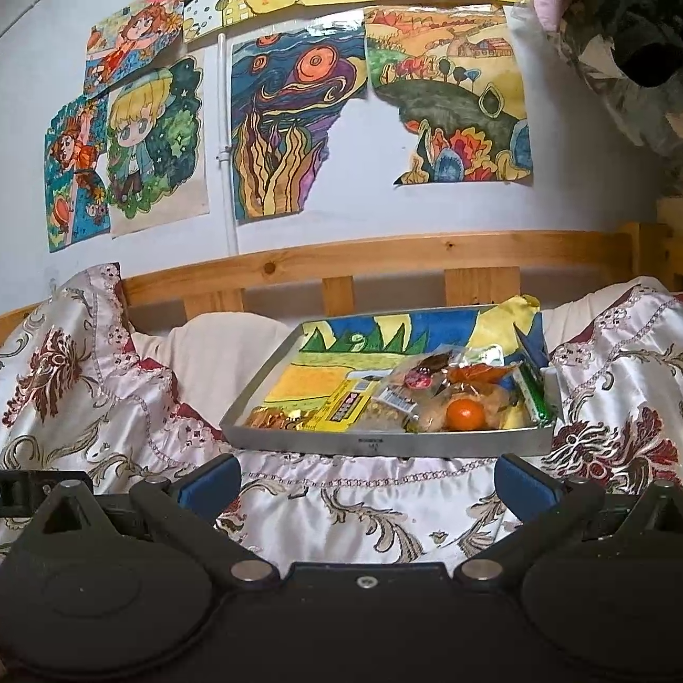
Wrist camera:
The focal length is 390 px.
Looking at this photo, what's the depth of the bed cover at pixel column 363, row 526, in cm? -> Roughly 28.2 cm
Set the gripper width for the orange fruit at pixel column 466, row 414: how wide is it, in cm? -> Roughly 3.4 cm
What's the distance from my viewpoint to the orange fruit at pixel column 466, row 414, in cm? -> Roughly 32.4 cm
